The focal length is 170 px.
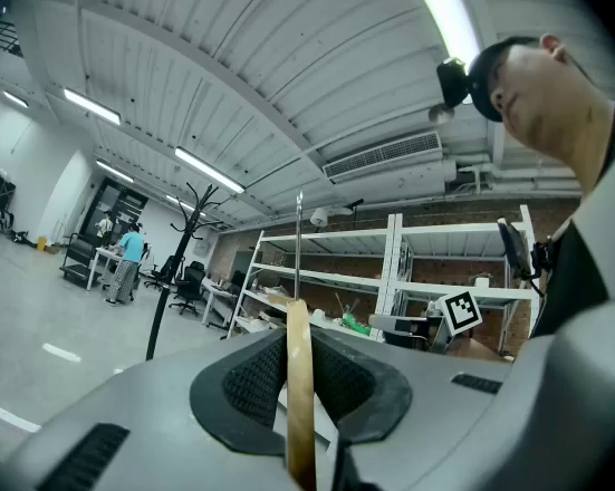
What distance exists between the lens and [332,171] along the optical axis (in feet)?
6.259

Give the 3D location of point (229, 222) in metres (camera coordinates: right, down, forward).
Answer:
(-2.513, -0.755, 5.079)

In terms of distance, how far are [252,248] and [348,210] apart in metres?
2.112

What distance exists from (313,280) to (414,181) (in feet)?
5.656

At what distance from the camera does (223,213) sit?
4909mm

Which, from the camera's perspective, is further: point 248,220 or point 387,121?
point 248,220

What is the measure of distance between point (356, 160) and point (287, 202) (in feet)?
6.412

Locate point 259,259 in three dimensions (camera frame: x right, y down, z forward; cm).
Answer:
(-77.9, 22.8, 266.3)

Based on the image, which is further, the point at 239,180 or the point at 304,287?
the point at 239,180

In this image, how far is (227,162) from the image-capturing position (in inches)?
98.23

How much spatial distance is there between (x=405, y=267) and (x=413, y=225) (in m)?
0.536

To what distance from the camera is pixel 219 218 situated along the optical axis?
4.826 m

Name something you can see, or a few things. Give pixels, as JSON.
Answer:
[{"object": "wooden clothes hanger", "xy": [299, 405]}]

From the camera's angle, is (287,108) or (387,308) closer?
(387,308)

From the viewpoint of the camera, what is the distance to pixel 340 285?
2038mm

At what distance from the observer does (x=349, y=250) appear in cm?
207.4

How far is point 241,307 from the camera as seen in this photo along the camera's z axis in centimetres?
230.0

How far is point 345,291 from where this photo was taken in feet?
6.708
